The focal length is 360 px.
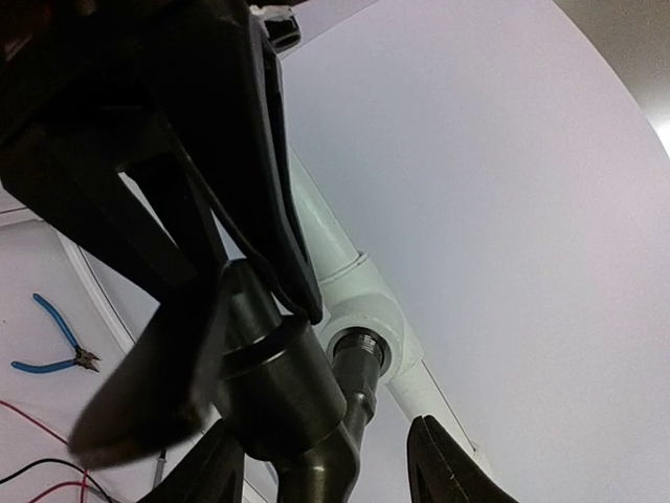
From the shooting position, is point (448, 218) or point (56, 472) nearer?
point (56, 472)

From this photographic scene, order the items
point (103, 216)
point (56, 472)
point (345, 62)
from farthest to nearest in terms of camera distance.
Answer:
point (345, 62)
point (56, 472)
point (103, 216)

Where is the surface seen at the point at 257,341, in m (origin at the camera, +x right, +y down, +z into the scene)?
(-0.016, 0.020, 0.077)

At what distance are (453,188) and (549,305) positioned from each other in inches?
9.42

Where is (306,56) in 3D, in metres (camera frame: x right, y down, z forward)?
(-0.042, -0.385, 0.637)

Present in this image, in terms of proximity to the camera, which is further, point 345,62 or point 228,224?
point 345,62

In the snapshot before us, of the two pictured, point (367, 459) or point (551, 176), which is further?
point (367, 459)

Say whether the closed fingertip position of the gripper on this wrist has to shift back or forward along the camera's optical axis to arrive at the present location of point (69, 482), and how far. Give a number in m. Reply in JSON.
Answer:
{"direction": "forward", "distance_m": 0.175}

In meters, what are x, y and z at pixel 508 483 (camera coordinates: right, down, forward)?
(0.306, 0.392, 0.471)

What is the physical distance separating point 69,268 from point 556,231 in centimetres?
73.2

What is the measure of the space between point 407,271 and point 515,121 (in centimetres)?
31.1

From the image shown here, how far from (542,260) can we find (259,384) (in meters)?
0.542

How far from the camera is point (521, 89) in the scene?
1.674 feet

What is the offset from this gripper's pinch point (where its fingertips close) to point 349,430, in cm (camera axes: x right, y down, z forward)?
(0.7, -0.2, -0.1)

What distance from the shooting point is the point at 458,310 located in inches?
20.71

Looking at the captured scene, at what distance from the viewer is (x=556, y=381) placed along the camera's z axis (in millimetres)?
465

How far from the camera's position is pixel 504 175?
0.515 meters

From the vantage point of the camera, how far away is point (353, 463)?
0.257ft

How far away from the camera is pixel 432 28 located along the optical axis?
1.840 feet

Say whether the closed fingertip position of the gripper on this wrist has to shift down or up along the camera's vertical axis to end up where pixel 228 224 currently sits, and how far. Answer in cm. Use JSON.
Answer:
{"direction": "up", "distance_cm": 5.8}

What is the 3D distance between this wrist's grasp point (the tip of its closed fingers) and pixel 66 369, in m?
0.423

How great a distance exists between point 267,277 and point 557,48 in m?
0.703

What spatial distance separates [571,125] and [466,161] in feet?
0.671

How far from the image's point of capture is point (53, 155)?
53mm

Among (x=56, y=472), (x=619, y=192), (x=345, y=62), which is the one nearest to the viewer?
(x=56, y=472)

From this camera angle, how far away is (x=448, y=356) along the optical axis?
52.5 cm

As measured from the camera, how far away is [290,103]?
0.639 metres
